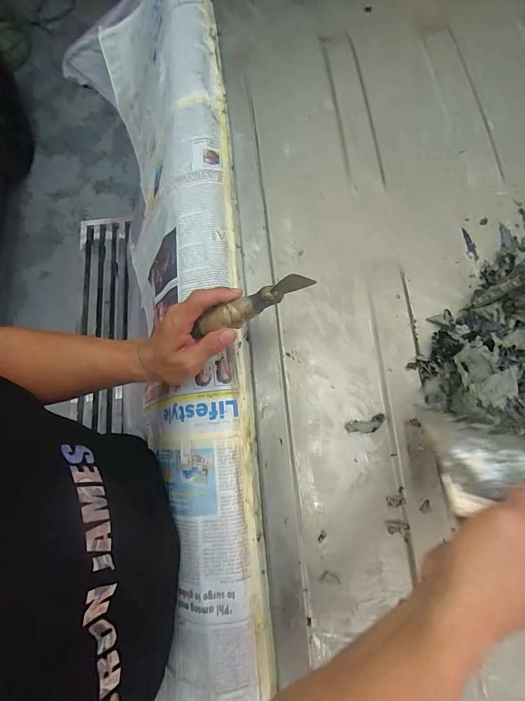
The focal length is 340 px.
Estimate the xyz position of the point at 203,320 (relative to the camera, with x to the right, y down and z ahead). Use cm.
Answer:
(-6.1, -3.1, 35.0)

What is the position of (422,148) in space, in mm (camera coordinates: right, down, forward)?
(216, -273, 456)

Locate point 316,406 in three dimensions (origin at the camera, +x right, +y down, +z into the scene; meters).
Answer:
(0.061, 0.064, 0.398)

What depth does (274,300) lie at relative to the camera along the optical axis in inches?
13.15

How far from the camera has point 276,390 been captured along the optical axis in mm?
404

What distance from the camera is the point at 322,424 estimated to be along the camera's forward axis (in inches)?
15.49

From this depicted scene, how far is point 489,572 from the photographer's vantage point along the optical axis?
0.732 ft

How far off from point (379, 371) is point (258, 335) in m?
0.148

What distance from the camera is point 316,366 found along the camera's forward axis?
40.6 centimetres

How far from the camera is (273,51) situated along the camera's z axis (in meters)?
0.591

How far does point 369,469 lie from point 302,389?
0.111 m

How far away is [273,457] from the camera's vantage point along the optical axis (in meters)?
0.393

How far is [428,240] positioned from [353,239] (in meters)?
0.094

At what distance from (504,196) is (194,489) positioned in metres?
0.528

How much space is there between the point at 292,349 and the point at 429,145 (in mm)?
336

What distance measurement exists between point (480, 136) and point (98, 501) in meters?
0.620

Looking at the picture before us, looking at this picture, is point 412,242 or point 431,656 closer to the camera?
point 431,656

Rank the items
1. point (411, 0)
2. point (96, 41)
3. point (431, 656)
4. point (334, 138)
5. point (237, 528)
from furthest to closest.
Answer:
point (96, 41), point (411, 0), point (334, 138), point (237, 528), point (431, 656)

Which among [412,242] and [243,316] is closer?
[243,316]

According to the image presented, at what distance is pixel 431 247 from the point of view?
1.404 feet

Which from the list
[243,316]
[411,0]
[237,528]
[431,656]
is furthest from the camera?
[411,0]

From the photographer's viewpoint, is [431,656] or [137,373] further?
[137,373]

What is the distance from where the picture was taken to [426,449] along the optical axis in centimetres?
37.6
